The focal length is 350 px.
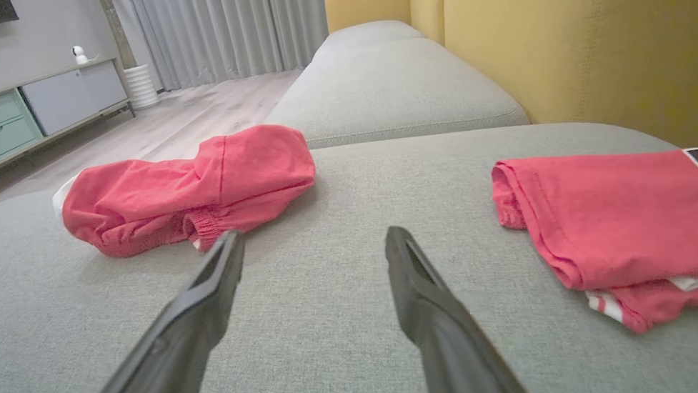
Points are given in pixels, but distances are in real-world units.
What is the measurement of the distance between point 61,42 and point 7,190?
1.502 metres

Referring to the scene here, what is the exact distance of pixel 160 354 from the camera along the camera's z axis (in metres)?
0.062

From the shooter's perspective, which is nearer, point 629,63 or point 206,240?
point 206,240

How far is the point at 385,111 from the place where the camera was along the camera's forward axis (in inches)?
27.87

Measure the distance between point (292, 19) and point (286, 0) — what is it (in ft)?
0.583

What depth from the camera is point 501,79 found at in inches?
34.07

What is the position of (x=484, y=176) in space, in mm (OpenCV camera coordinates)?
(134, -19, 368)

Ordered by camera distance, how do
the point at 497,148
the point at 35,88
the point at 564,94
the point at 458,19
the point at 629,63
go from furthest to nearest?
the point at 35,88
the point at 458,19
the point at 564,94
the point at 629,63
the point at 497,148

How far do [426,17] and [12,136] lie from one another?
239.1 cm

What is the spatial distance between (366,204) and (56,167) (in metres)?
2.465

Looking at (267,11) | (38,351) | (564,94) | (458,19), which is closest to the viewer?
(38,351)

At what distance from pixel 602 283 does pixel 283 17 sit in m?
3.891

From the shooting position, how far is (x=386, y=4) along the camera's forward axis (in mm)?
2655

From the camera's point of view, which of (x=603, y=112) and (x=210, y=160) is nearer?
(x=210, y=160)

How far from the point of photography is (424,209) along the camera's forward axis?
0.326 metres

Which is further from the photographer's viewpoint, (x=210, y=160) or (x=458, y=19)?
(x=458, y=19)

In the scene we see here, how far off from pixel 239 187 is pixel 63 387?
0.630 feet

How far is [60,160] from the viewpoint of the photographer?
2.082 metres

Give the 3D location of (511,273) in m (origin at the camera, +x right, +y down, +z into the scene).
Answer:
(0.112, 0.053, 0.253)

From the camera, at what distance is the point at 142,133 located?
2.347 m

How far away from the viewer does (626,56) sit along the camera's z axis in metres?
0.549

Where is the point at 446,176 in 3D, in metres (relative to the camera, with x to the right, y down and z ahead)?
(0.099, -0.020, 0.376)

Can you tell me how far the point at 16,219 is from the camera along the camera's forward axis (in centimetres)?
44.9
